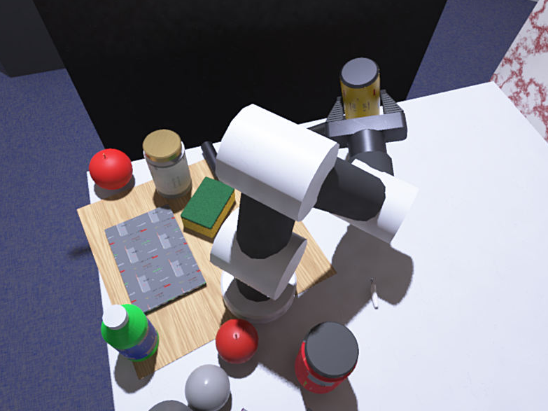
(1) Say the depth of the ball near [207, 388]. Give it in mm. A rough figure will do.
Solution: 569 millimetres.
(2) Estimate, in the real 3D scene, the distance from the bottle near [129, 332] to the ball near [207, 388]. Give it in mm. A rough figure will do.
Solution: 134 millimetres.
(3) For the spot at [115, 155] and the bottle near [129, 332], which is farther from the camera?
Solution: The spot at [115, 155].
(4) Please compare the sponge near [208, 206] and the spot at [261, 89] and say which is nearer to the camera.
Solution: The sponge near [208, 206].
